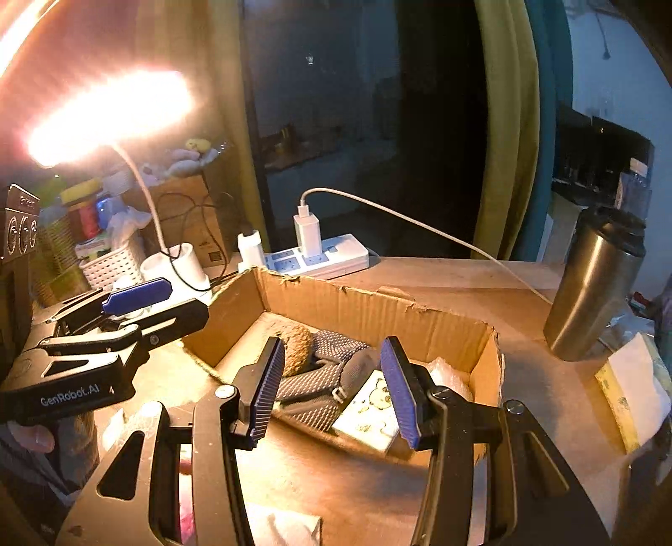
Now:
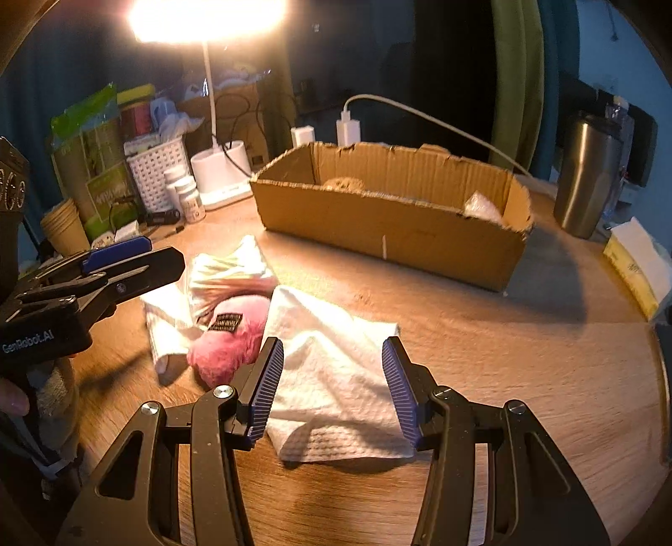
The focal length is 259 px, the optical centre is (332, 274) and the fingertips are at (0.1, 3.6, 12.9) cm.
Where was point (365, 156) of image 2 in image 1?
[313, 292]
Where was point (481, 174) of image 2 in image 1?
[454, 327]
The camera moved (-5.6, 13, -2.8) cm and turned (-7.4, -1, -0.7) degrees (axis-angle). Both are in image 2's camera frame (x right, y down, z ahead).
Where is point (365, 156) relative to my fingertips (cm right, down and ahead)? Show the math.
In image 1: (313, 292)
Lens distortion: too large to triangulate
Depth ≈ 29.3 cm
Right of the camera ≈ 4.1 cm
Down from the camera ≈ -14.6 cm
From the fingertips = (right, down, depth) − fingertips = (4.1, -14.6, 29.3) − (0.1, 3.6, 12.9) = (4.0, -18.2, 16.4) cm
Between the fingers? no
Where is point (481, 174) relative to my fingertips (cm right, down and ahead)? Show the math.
In image 1: (454, 327)
Lens distortion: too large to triangulate
Depth ≈ 23.3 cm
Right of the camera ≈ 16.4 cm
Down from the camera ≈ -10.9 cm
From the fingertips = (right, down, depth) − fingertips = (16.4, -10.9, 23.3) − (0.1, 3.6, 12.9) = (16.3, -14.5, 10.4) cm
Between the fingers? no
